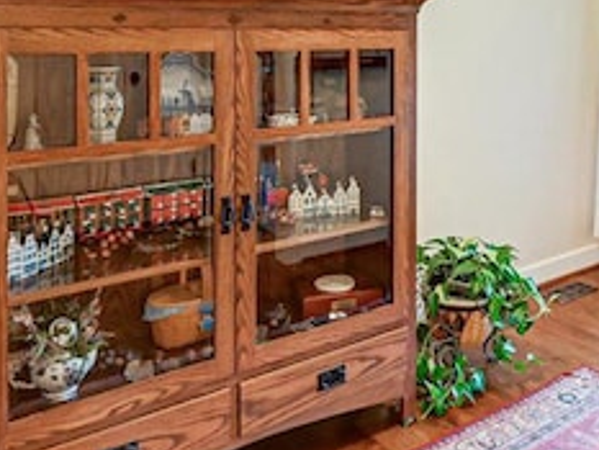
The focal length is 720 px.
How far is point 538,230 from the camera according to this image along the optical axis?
3408mm

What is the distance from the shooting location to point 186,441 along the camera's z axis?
1.97 meters

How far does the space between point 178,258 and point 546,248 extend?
216cm

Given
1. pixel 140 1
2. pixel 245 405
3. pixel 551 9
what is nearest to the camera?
pixel 140 1

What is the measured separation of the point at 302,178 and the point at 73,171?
629mm

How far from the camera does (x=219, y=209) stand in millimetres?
1912

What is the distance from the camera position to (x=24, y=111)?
1668mm

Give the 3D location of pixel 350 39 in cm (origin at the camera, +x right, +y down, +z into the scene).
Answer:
(15, -54, 204)

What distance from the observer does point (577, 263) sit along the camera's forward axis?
359 cm

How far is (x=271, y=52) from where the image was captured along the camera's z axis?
1926 mm

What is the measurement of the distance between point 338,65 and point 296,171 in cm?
33

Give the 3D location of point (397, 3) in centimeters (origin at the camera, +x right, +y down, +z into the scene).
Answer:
(29, -66, 207)

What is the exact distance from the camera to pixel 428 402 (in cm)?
242

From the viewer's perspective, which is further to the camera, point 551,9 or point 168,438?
point 551,9

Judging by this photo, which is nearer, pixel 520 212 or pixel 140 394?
pixel 140 394

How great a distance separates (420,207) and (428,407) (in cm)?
87

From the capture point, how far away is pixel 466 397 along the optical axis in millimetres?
2457

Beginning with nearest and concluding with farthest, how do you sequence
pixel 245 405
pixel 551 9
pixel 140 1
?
pixel 140 1
pixel 245 405
pixel 551 9

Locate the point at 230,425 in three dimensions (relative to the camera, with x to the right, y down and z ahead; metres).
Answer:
(-0.16, 0.51, 2.02)

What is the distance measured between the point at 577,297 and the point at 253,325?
6.30 feet

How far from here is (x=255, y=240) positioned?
6.53 ft

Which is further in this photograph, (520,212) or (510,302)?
(520,212)

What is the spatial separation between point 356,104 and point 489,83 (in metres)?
1.23
